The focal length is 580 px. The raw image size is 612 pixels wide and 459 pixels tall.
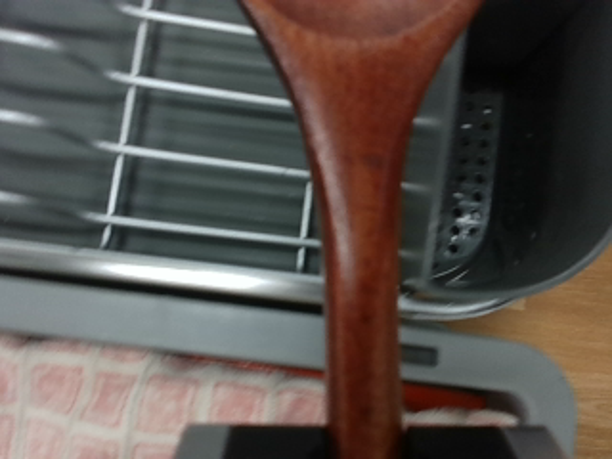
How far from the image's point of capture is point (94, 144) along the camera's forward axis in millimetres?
264

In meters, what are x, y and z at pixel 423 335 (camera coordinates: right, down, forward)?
(0.034, 0.034, 0.186)

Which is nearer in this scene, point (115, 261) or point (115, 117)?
point (115, 261)

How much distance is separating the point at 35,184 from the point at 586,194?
229mm

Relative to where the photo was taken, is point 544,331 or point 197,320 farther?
point 544,331

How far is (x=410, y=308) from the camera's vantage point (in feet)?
0.610

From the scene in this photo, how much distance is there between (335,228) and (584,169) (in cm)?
13.3

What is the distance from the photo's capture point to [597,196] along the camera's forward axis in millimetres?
173

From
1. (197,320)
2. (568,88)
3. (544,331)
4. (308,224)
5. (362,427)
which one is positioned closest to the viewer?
(362,427)

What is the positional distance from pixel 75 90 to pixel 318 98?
0.744ft

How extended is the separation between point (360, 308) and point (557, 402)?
13.2 centimetres

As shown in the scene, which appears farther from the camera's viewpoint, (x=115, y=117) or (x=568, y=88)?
(x=115, y=117)

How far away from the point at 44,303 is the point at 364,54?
0.140m

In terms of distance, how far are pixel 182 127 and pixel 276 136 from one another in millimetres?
44

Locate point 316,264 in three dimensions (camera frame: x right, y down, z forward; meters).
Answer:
(0.000, 0.017, 0.265)

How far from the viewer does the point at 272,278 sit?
0.609ft

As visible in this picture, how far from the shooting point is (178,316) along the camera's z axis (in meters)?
0.182

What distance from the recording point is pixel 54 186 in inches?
10.62

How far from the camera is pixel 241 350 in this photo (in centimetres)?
18.2

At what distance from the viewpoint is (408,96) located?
0.278ft

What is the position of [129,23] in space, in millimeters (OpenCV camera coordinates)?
(-89, -97, 280)

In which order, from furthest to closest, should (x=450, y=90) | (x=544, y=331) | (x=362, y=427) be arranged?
(x=544, y=331) → (x=450, y=90) → (x=362, y=427)

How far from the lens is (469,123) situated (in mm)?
263
